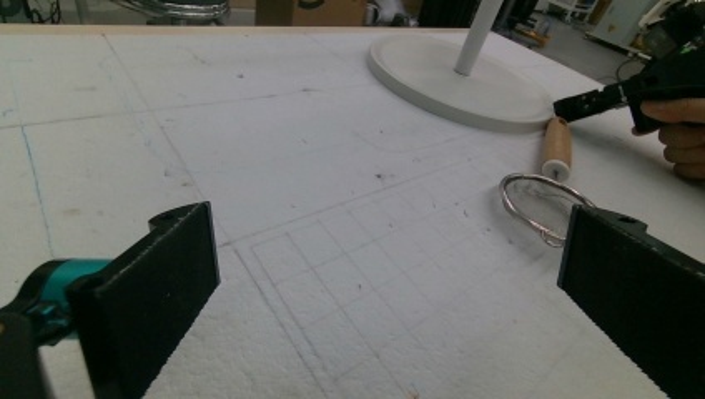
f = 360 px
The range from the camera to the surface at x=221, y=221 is 181 mm.
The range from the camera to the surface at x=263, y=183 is 209 mm.
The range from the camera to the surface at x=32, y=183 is 173 mm.
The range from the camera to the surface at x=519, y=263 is 206 mm.
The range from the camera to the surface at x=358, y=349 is 146 mm.
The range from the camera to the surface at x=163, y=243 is 71 mm.
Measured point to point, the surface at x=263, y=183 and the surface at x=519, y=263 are 154 mm apart.
